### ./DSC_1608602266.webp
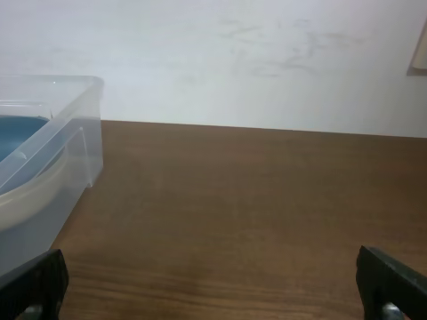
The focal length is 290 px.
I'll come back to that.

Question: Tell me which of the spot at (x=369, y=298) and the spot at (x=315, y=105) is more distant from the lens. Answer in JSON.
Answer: {"result": "spot at (x=315, y=105)"}

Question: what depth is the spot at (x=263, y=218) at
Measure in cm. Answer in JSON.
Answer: {"result_cm": 37.1}

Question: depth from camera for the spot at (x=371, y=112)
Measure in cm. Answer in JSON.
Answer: {"result_cm": 59.1}

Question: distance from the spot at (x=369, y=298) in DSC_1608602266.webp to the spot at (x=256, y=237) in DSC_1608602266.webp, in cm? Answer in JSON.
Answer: {"result_cm": 26.2}

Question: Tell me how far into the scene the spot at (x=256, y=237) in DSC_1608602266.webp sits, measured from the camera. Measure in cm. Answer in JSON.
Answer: {"result_cm": 34.1}

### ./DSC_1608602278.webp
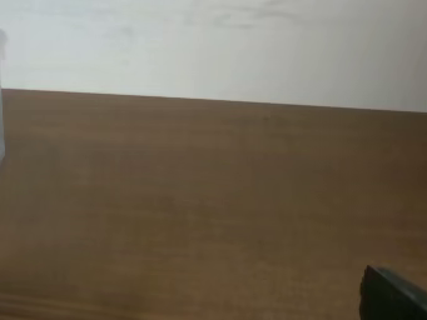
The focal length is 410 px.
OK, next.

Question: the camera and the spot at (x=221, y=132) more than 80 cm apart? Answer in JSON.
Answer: {"result": false}

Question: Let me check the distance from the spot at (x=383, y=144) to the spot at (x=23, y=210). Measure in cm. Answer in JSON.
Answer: {"result_cm": 44.0}

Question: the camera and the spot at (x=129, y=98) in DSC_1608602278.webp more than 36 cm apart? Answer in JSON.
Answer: {"result": true}

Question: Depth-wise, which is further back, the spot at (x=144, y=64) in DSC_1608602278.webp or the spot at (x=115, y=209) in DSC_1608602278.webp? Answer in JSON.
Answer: {"result": "spot at (x=144, y=64) in DSC_1608602278.webp"}

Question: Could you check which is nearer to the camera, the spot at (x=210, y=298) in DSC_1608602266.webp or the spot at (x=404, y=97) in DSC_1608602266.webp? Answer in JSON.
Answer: {"result": "spot at (x=210, y=298) in DSC_1608602266.webp"}

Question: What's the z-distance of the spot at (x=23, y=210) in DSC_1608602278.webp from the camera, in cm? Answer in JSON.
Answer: {"result_cm": 36.0}

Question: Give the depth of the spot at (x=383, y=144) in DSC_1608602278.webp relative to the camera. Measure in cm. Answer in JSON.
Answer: {"result_cm": 55.3}

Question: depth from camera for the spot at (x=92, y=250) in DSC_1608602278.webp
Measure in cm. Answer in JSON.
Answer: {"result_cm": 33.1}

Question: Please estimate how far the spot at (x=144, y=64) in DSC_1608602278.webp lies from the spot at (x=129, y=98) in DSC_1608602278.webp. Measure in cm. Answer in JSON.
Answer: {"result_cm": 5.6}

